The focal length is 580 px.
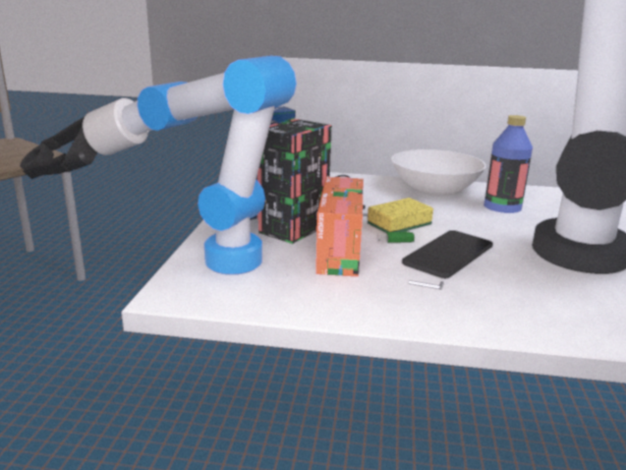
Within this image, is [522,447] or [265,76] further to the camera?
[522,447]

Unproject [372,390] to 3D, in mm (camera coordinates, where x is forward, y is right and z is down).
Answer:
(1567, 163, 424)

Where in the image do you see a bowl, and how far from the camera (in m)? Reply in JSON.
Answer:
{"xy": [438, 166], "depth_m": 1.190}

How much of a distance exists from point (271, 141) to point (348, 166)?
70.2 cm

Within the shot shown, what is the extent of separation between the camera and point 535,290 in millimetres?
748

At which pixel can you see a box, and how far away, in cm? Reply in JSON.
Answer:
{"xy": [340, 227], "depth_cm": 74.5}

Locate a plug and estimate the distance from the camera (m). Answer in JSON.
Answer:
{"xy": [396, 237], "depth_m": 0.872}

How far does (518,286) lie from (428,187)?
0.351 meters

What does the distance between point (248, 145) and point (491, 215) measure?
19.65 inches

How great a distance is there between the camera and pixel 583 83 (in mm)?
758

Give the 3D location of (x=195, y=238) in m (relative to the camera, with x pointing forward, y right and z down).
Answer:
(0.877, -0.180, 0.005)

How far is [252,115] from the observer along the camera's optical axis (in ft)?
2.225

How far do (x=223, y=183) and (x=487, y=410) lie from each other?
3.590 feet

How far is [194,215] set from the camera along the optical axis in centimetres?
274.3

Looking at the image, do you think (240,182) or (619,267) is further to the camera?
(619,267)

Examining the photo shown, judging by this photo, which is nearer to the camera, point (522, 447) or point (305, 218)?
point (305, 218)

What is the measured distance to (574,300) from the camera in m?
0.726

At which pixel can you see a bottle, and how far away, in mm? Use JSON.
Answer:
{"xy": [509, 168], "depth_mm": 984}

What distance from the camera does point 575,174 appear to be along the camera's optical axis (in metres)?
0.770

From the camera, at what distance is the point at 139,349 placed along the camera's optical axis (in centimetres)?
171.9

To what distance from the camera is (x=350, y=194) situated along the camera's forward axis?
81.3 cm
